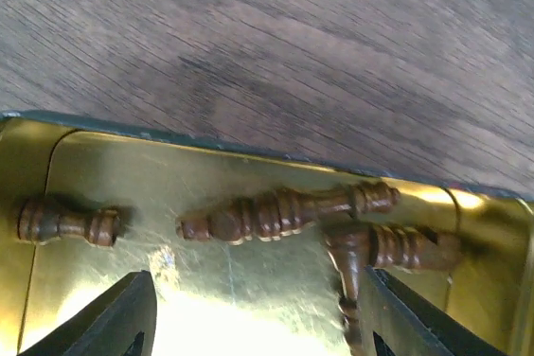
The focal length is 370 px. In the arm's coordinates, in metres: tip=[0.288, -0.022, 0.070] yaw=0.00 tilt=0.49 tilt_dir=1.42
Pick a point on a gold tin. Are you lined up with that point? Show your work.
Gold tin: pixel (7, 174)
Spot straight below the gripper: (246, 250)
Gap right in the picture ≈ -0.078 m
Gap up in the picture ≈ 0.031 m
Picture right, in the arm's axes = (cos(yaw), sin(yaw)) = (cos(0.00), sin(0.00)) = (1.000, 0.000)
Picture up, in the arm's axes = (-sin(yaw), cos(yaw)) = (0.000, 1.000)
Move = gap right × picture right + gap up × picture up = -0.078 × (1.000, 0.000) + 0.031 × (0.000, 1.000) = (-0.078, 0.031) m
Target = tip + move = (0.288, -0.022) + (-0.078, 0.031) = (0.210, 0.009) m
Distance to move = √((-0.078)² + 0.031²) = 0.084 m
Lined up (within 0.02 m)? 0.084 ≥ 0.02, so no
